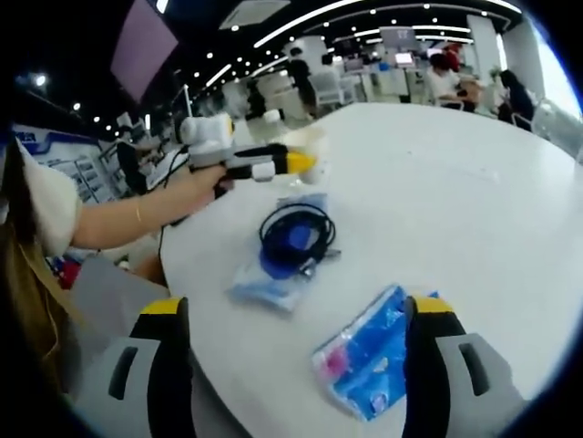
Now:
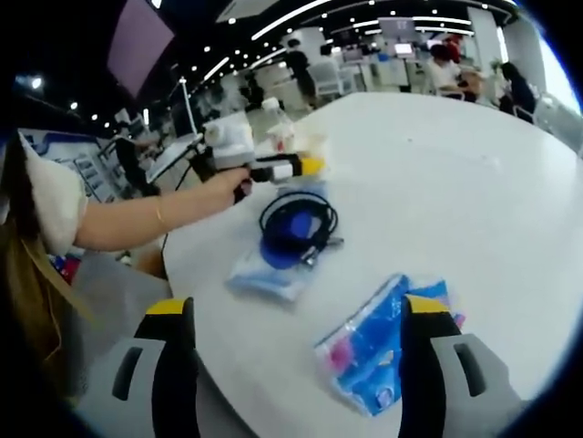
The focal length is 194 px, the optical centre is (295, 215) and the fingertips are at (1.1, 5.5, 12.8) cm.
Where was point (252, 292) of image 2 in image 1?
[250, 302]
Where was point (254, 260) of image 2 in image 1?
[253, 270]
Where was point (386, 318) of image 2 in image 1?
[381, 327]
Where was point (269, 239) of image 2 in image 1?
[268, 250]
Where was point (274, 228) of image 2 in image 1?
[273, 239]
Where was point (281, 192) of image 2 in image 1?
[281, 203]
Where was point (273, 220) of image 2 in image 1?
[272, 232]
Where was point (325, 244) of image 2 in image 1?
[323, 255]
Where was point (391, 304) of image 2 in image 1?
[386, 314]
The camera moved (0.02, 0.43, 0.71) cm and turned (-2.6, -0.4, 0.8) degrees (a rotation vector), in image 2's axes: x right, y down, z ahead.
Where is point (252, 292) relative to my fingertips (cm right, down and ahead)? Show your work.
Same point in image 1: (250, 302)
Lens distortion: small
With the camera's turn undone = (250, 302) rotated by (2.6, 0.4, -0.8) degrees = (253, 292)
Shift in x = 253 - 252 = 1 px, too small to triangulate
Depth by eye ≈ 24.4 cm
Right of the camera ≈ -5.9 cm
Down from the camera ≈ 10.6 cm
Offset = (right, down, depth) - fingertips = (-5.9, 10.6, 24.4) - (1.1, 5.5, 12.8) = (-7.0, 5.1, 11.6) cm
Would the fingertips close on that exact spot? no
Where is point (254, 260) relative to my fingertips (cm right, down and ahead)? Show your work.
Same point in image 1: (253, 270)
Lens distortion: small
With the camera's turn undone = (253, 270) rotated by (2.6, 0.4, -0.8) degrees = (256, 261)
Shift in x = 256 - 254 = 2 px, too small to triangulate
Depth by eye ≈ 27.7 cm
Right of the camera ≈ -6.1 cm
Down from the camera ≈ 6.7 cm
Offset = (right, down, depth) - fingertips = (-6.1, 6.7, 27.7) - (1.1, 5.5, 12.8) = (-7.2, 1.2, 14.9) cm
Would the fingertips close on that exact spot? no
